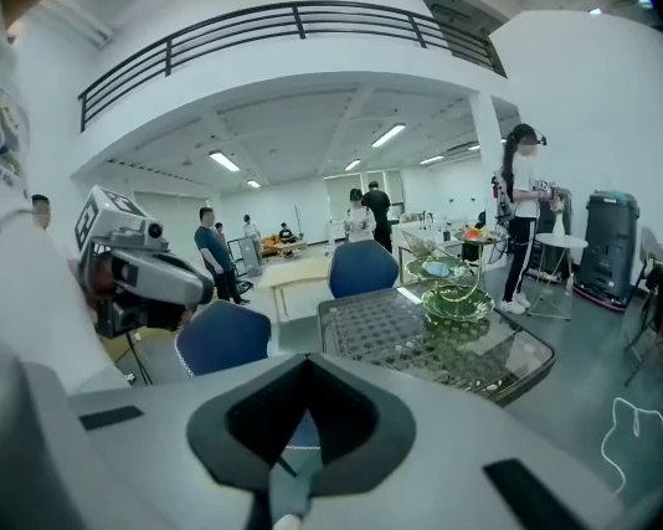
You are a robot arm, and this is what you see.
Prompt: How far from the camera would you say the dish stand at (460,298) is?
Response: The camera is separated from the dish stand at (460,298) by 23.0 inches.

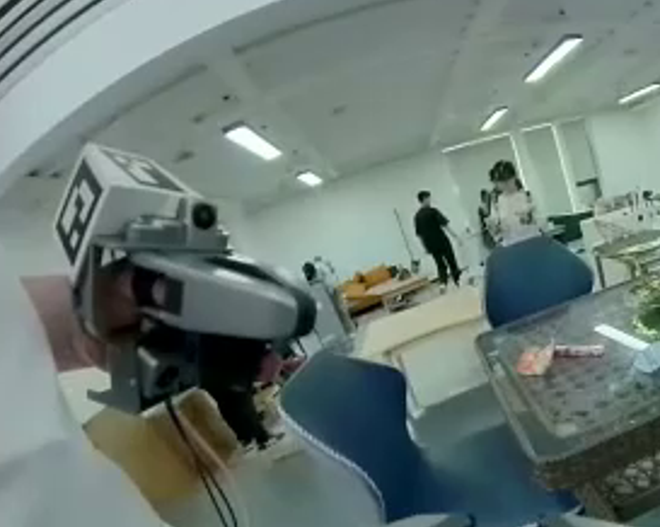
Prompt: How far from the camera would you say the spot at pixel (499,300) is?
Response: The camera is separated from the spot at pixel (499,300) by 46.5 inches.

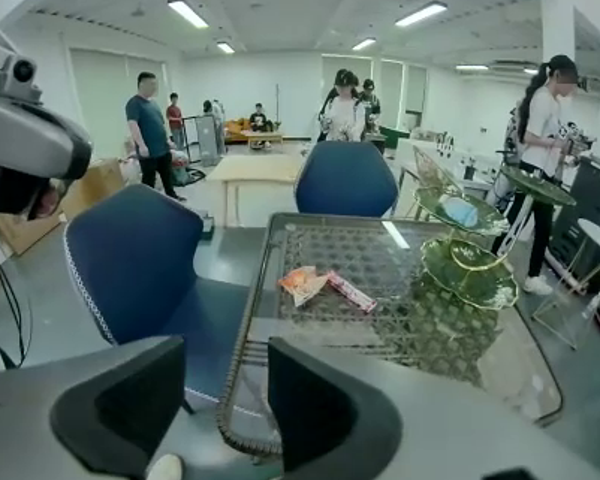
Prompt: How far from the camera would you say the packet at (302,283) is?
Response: The camera is separated from the packet at (302,283) by 17.4 inches.

